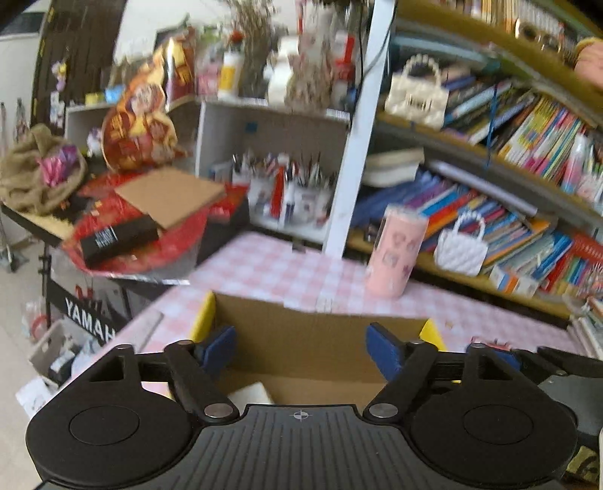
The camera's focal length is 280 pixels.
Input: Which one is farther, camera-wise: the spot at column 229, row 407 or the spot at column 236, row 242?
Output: spot at column 236, row 242
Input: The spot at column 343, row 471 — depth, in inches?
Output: 1.6
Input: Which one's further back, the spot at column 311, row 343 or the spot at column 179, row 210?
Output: spot at column 179, row 210
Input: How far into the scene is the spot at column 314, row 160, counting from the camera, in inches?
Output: 33.2
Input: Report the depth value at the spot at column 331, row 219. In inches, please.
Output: 24.4
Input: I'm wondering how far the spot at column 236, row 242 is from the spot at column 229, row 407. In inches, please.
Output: 22.8
